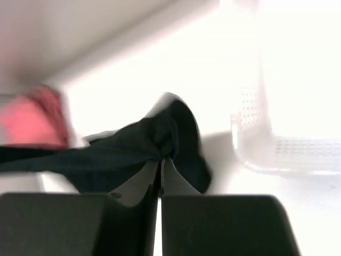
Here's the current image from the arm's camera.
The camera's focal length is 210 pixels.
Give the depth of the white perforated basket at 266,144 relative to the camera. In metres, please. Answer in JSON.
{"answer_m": 0.39}
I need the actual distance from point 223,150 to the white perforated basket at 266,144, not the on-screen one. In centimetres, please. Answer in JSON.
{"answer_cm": 9}
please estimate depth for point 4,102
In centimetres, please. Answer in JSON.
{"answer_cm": 83}
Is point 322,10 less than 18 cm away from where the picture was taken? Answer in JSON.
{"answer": false}
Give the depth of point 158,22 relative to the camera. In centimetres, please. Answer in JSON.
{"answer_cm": 48}
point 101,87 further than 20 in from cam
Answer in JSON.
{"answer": true}
